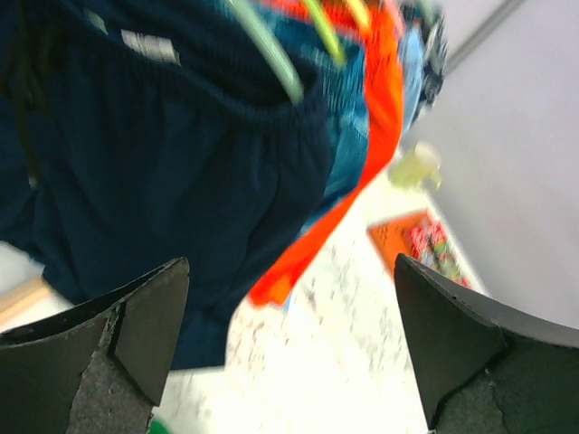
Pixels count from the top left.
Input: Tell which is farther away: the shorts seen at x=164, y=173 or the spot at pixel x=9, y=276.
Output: The spot at pixel x=9, y=276
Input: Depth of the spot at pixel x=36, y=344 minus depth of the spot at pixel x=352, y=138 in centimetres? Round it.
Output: -24 cm
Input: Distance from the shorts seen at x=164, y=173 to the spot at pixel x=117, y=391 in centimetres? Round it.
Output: 23 cm
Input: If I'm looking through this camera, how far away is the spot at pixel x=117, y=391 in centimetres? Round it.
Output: 9 cm
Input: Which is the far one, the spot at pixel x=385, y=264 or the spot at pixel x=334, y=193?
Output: The spot at pixel x=385, y=264
